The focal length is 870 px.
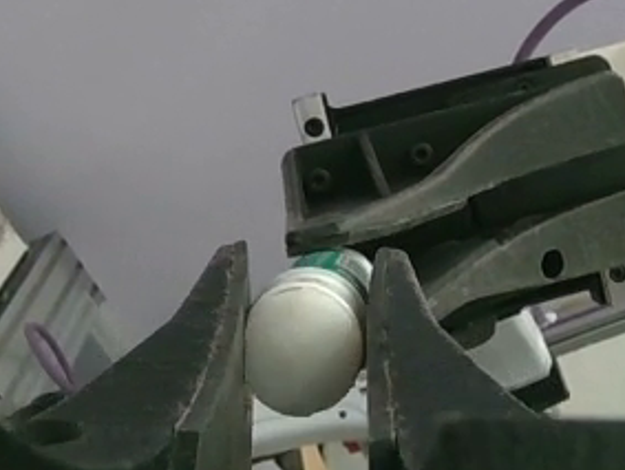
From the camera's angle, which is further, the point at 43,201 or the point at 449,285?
the point at 43,201

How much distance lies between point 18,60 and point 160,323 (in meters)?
0.313

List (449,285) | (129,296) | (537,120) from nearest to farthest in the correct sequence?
(449,285) → (537,120) → (129,296)

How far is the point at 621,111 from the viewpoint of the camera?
9.46 inches

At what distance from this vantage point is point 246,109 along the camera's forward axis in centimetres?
79.9

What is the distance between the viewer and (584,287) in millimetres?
264

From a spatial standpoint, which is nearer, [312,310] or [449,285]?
[312,310]

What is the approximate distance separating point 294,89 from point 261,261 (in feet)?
0.638

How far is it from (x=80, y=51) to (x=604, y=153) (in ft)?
2.045

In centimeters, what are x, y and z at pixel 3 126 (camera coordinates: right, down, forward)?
(-29.1, -10.3, 82.5)

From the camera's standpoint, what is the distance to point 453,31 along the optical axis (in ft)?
2.442

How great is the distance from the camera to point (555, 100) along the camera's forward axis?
234mm

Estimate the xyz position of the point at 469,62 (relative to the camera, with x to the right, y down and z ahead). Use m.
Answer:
(0.140, -0.154, 0.757)

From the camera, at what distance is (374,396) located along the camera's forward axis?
85 mm

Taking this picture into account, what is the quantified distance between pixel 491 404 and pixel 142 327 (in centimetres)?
89.0

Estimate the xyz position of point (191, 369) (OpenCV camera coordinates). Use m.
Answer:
(-0.013, 0.014, 0.093)

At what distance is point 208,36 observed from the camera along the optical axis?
2.504 feet

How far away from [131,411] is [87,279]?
862 mm

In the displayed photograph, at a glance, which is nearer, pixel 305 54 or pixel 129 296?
pixel 305 54

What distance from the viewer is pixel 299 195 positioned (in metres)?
0.233

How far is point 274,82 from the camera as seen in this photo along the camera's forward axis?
0.783 metres

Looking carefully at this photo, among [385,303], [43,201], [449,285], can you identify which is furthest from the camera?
[43,201]

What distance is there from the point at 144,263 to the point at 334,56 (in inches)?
11.81
